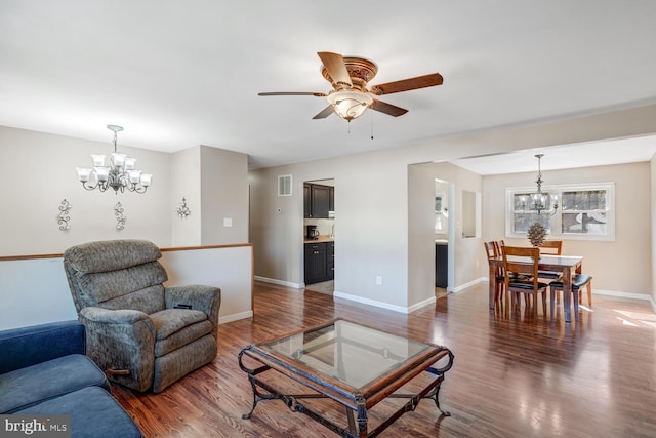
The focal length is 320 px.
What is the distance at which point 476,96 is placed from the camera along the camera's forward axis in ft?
8.91

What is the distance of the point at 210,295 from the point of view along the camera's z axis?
2.91m

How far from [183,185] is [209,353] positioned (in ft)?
9.37

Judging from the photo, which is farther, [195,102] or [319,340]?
[195,102]

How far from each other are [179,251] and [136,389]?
1584 mm

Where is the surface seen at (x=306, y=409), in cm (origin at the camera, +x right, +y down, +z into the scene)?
(-12, 105, 178)

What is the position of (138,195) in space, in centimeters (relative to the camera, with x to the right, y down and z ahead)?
(-279, -35, 477)

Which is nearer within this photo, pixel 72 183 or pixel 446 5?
pixel 446 5

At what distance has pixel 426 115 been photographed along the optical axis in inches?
126

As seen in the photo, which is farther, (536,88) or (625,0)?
(536,88)

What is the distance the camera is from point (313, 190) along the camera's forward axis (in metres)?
6.31

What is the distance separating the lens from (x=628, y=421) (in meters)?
2.05

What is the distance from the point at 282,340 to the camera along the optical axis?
2.30 metres

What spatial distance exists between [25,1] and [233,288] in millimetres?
3212

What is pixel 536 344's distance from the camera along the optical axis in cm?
333

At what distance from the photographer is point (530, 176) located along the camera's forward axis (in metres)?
6.33

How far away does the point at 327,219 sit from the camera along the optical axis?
712 centimetres

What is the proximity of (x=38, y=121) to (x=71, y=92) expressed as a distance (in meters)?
1.27

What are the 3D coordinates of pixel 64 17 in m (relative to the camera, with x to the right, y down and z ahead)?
(-1.40, -1.06, 1.71)

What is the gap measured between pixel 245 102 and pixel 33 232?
10.6ft

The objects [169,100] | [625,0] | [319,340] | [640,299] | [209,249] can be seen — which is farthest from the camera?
[640,299]

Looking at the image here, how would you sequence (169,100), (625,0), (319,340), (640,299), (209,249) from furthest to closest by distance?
1. (640,299)
2. (209,249)
3. (169,100)
4. (319,340)
5. (625,0)

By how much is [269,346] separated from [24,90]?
289 centimetres
